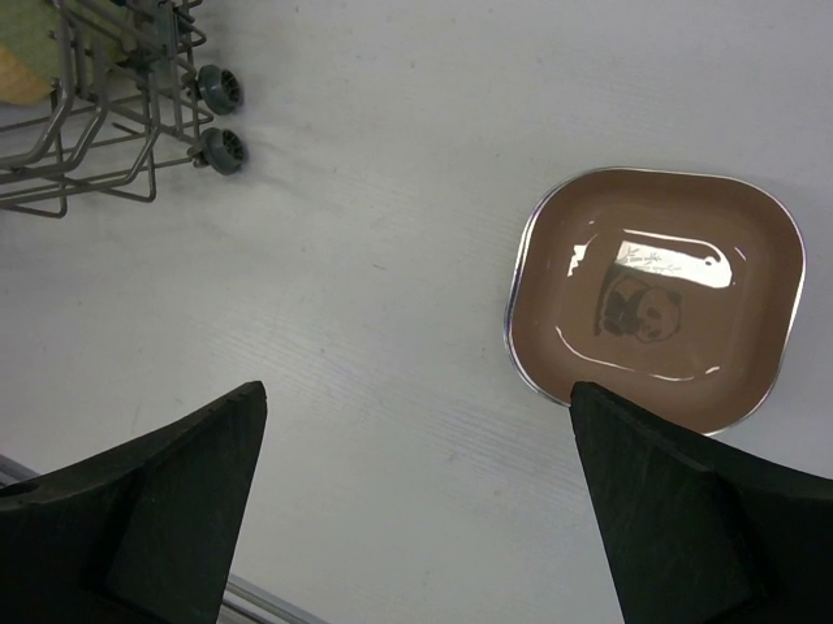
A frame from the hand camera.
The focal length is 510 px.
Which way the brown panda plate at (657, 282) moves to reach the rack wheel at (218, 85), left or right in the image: left.
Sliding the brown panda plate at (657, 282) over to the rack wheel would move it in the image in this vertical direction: up.
